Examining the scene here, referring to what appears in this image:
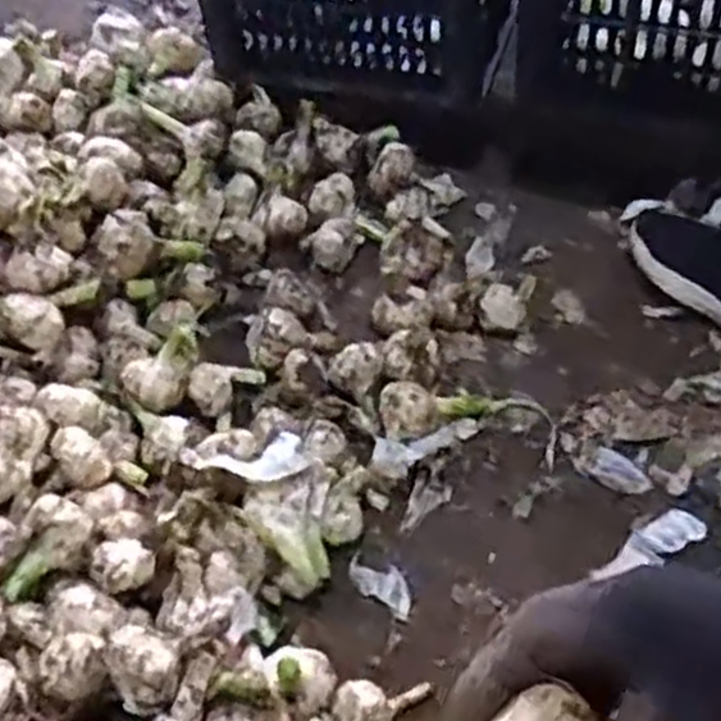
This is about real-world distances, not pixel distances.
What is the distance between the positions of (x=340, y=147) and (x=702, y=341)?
15.91 inches

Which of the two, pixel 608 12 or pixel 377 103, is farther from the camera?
pixel 377 103

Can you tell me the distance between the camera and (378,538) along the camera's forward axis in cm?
71.8

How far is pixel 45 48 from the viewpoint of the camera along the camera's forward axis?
3.225ft

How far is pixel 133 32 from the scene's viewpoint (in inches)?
40.08

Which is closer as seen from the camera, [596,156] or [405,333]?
[405,333]

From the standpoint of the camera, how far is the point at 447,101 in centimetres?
94.4

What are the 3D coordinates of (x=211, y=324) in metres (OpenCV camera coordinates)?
(-0.133, -0.033, 0.865)

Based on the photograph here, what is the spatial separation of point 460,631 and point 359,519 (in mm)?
105

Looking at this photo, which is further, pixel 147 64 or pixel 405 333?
pixel 147 64

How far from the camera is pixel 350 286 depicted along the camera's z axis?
2.948 feet

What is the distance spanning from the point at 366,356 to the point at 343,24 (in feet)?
1.172

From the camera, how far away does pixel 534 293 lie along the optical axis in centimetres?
89.8

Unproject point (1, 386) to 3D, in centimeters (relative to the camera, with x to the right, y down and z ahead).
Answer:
(-27.0, 1.8, 73.1)

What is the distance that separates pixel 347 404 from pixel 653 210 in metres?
0.368

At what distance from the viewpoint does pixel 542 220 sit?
0.970 m

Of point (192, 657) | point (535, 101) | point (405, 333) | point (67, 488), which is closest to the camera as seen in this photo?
point (192, 657)

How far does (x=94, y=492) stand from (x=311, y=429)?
16.4 cm

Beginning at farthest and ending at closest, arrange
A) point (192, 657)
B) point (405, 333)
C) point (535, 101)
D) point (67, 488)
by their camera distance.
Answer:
point (535, 101), point (405, 333), point (67, 488), point (192, 657)

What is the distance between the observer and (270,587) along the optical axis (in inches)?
26.82

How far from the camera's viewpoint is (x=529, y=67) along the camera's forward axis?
2.808 feet

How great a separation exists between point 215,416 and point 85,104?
36.6 cm

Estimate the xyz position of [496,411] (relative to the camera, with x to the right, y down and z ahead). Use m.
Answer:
(0.112, 0.041, 0.780)
